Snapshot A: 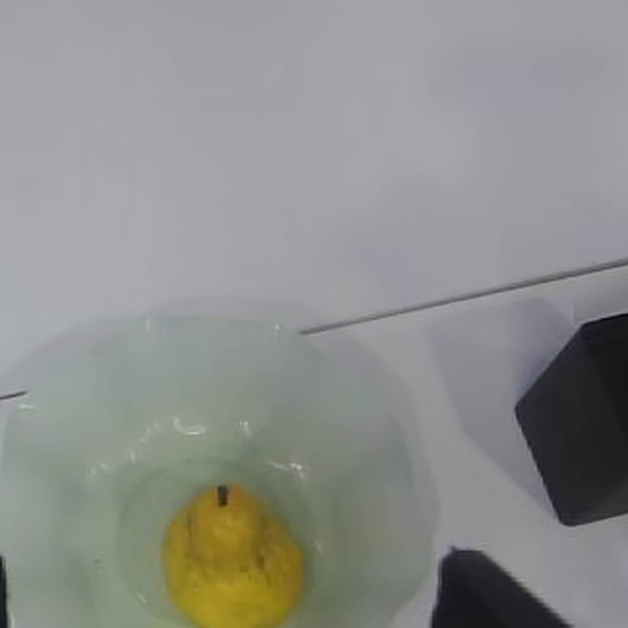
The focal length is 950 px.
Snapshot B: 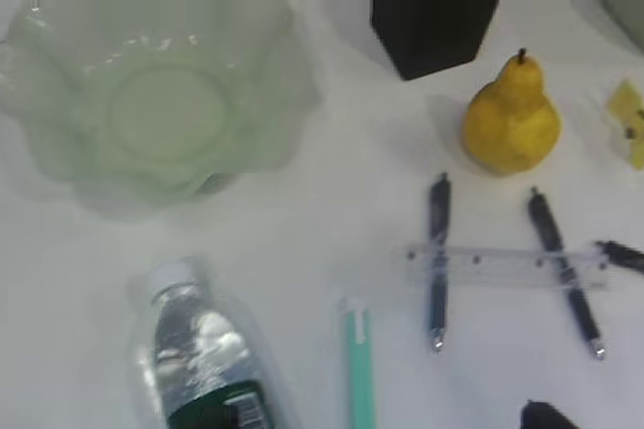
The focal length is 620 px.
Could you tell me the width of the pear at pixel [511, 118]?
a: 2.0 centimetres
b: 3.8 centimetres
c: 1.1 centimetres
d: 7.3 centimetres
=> d
